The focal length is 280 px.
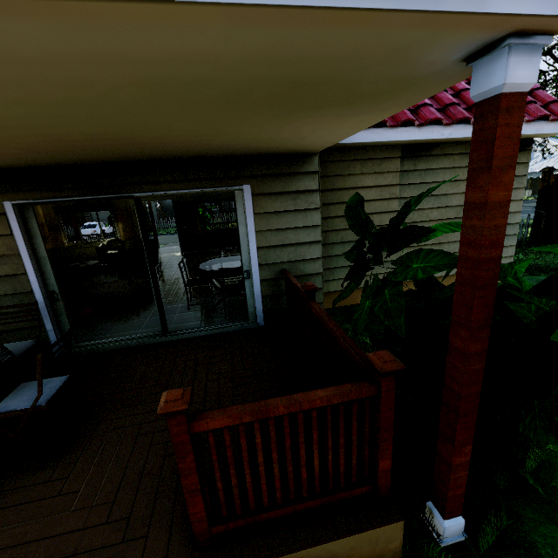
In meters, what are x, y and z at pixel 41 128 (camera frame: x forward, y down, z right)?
(1.80, -0.97, -1.53)

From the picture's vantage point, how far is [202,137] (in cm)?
240

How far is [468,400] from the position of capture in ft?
5.26

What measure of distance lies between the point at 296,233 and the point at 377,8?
3.31m

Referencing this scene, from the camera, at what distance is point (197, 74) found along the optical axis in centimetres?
121

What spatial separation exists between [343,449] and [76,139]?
2.92 meters

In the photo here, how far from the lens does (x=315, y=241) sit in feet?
14.0

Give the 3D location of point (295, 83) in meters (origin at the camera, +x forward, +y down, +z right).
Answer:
(1.38, -0.97, 0.08)

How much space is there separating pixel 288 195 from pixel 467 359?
310cm

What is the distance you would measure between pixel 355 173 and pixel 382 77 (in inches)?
158

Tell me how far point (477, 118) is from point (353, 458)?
77.2 inches

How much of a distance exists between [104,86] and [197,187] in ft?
8.29

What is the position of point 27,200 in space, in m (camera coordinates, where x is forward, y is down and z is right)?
(3.40, -0.95, -3.07)

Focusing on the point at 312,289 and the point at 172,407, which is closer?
the point at 172,407

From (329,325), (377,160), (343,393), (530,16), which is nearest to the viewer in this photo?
(530,16)

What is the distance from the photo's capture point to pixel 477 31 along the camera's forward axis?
1.04 meters

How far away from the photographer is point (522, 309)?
1.87 metres

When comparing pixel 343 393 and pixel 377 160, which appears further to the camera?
pixel 377 160

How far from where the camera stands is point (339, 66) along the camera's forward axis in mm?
1237

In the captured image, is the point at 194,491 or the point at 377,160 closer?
the point at 194,491

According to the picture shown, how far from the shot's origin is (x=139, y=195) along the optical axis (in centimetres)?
362

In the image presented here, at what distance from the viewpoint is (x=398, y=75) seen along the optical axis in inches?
54.5

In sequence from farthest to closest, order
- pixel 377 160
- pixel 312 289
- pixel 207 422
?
pixel 377 160 → pixel 312 289 → pixel 207 422
